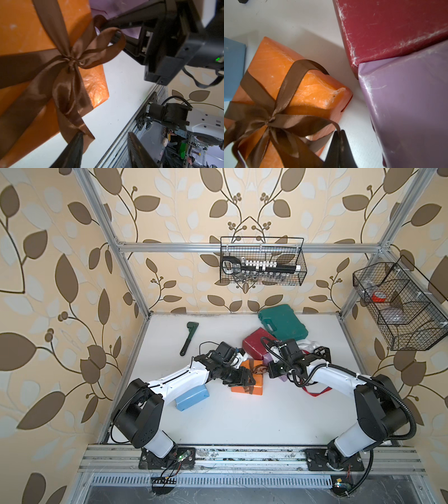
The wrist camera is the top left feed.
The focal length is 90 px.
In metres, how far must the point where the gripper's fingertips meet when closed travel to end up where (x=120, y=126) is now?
0.239

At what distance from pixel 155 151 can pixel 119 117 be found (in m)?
0.495

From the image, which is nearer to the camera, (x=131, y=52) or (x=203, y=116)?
(x=131, y=52)

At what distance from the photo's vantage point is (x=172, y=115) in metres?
0.358

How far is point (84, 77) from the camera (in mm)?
112

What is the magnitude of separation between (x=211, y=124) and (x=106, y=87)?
1.184 feet

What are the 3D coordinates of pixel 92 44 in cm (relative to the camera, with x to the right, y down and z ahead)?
(-2.3, -4.2, 10.5)

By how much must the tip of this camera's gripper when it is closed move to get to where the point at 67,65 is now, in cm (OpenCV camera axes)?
(-4.0, -6.9, 0.0)

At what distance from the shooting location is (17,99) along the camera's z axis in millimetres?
73

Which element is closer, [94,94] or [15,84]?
[15,84]

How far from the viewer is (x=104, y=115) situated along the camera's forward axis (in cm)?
25.8

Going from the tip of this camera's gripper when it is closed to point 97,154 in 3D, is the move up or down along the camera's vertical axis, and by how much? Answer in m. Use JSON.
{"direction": "down", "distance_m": 0.130}

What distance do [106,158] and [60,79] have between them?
28.3 cm

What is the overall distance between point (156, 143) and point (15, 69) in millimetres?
726

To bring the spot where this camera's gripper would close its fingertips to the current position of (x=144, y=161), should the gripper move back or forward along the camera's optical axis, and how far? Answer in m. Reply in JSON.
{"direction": "back", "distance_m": 0.034}

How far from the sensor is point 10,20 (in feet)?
0.211

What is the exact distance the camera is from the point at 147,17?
0.342ft

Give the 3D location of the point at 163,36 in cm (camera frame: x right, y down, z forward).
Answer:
(5.6, -4.8, 10.7)

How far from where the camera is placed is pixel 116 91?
281mm

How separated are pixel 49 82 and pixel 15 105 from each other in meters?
0.031

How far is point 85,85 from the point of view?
0.113 m

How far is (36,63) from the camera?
0.258 feet

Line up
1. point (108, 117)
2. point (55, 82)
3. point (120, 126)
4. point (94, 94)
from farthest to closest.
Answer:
1. point (120, 126)
2. point (108, 117)
3. point (94, 94)
4. point (55, 82)

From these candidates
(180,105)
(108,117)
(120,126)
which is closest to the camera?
(108,117)

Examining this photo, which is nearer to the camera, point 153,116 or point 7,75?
point 7,75

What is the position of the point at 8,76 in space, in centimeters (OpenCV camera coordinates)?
(-8.1, -0.6, 6.7)

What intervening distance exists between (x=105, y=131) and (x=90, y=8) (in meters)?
0.264
